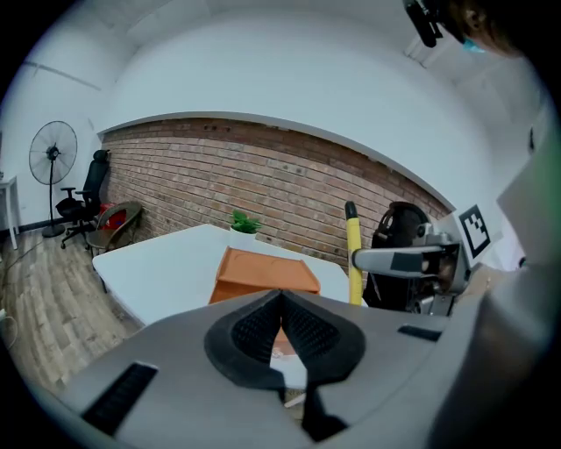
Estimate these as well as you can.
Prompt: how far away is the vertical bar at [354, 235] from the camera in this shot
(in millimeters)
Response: Around 154 mm

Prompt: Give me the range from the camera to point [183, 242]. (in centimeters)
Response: Around 44.9 cm

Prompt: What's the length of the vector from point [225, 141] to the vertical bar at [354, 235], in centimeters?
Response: Around 97.0 cm

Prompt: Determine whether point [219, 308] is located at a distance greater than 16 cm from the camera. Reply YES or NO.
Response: NO

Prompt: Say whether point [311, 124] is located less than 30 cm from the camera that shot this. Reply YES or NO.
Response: NO

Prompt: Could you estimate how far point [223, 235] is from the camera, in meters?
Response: Around 0.648 m

